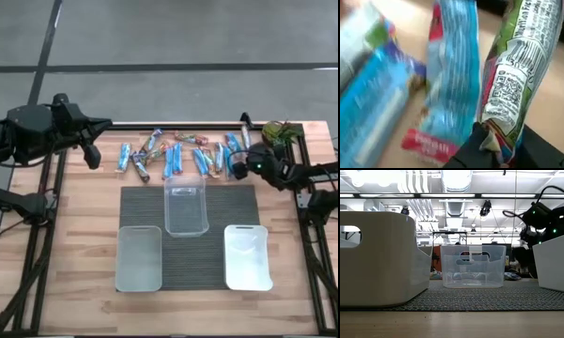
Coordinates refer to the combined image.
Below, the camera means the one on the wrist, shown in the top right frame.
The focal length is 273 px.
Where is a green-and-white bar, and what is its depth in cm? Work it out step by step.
Pixel: (519, 50)
Endpoints: (491, 46), (547, 67)
Span in pixels = √((547 − 491)² + (67 − 46)²) = 60 px
Physical span ≈ 2.3 cm
Distance from the camera = focal length × physical span / span in pixels = 273 × 2.3 / 60 = 10.5 cm
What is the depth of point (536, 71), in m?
0.10
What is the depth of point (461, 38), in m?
0.17
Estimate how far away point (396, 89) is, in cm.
15.1
